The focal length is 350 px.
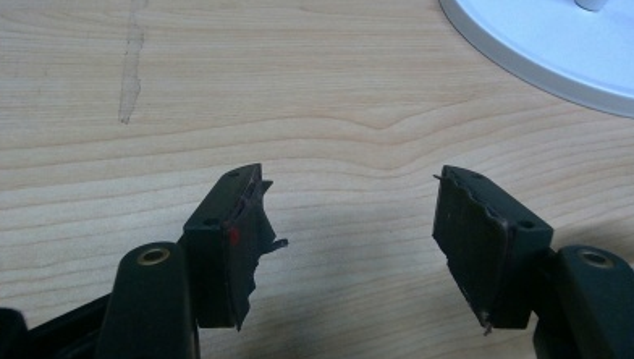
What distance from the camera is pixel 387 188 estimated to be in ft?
0.511

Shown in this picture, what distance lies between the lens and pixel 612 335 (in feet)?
0.163

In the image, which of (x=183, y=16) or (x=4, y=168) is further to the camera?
(x=183, y=16)

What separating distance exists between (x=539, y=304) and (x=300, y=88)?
0.149 metres

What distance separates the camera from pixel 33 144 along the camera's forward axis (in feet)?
0.502

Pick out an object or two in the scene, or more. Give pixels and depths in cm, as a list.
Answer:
- faint stain [131, 60]: 18.9 cm

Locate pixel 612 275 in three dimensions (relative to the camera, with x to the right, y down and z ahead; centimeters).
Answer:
(5.2, 1.7, 6.1)

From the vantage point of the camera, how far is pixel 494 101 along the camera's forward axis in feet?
0.644

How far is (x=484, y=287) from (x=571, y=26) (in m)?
0.240

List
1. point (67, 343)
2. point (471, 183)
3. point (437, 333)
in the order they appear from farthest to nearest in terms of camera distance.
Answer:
point (437, 333) > point (471, 183) > point (67, 343)

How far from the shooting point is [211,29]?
0.211 meters

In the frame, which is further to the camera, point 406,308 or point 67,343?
point 406,308

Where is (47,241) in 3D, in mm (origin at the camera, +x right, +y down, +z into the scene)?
(-99, 23, 129)

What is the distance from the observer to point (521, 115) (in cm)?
19.1

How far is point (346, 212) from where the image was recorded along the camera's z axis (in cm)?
14.7

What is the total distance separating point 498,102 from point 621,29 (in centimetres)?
12.6

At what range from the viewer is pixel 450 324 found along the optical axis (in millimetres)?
125

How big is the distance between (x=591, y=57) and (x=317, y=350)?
0.766 ft
